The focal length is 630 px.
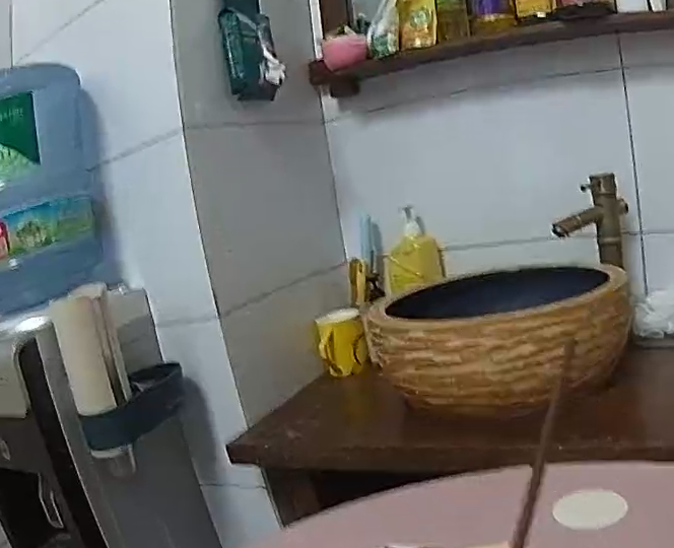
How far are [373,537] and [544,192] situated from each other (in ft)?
2.37

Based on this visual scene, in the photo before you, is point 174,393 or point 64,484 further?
point 174,393

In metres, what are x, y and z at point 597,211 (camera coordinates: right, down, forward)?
(0.406, -0.109, 0.934)

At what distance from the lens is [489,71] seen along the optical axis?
1.07 meters

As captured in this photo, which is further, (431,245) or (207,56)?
(431,245)

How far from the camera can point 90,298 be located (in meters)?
0.83

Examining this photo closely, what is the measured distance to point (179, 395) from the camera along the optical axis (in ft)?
3.17

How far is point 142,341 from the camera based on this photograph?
102.9 centimetres

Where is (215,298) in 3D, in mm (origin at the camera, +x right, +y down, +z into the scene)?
(-192, 33, 973)

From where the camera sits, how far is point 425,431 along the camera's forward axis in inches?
31.39

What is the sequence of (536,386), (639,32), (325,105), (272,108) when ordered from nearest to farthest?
(536,386) → (639,32) → (272,108) → (325,105)

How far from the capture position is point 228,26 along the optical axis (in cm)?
98.9

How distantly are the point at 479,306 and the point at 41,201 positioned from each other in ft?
2.44

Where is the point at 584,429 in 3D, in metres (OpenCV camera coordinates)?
(0.289, 0.182, 0.677)

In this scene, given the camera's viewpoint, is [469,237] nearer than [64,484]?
No

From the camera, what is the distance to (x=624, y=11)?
33.92 inches

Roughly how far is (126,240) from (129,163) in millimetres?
129

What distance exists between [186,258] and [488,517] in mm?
635

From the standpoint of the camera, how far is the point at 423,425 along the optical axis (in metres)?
0.82

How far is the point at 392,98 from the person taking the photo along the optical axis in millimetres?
1183

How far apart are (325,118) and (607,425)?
0.85 m

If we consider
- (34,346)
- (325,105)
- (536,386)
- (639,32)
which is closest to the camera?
(536,386)

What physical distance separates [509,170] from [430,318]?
1.029ft
